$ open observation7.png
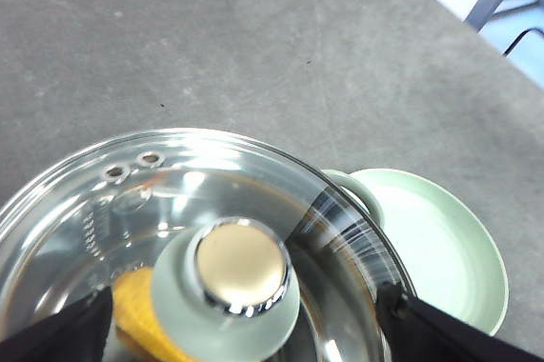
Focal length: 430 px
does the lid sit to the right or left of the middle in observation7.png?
Left

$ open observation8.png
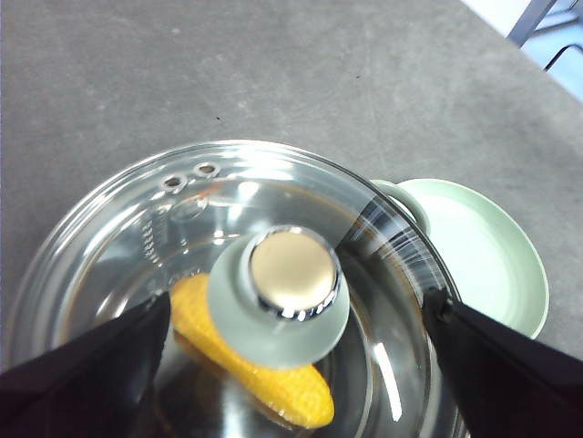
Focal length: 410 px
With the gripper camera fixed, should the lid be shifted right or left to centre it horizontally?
Right

